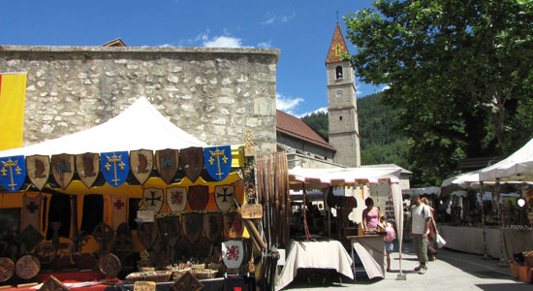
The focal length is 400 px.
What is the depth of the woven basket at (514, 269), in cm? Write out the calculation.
Edges: (513, 260), (515, 279)
Actual span ≈ 33.0 cm
Span in pixels = √((515 - 513)² + (279 - 260)²) = 19 px
Depth = focal length × actual span / span in pixels = 400 × 33.0 / 19 = 694.7 cm
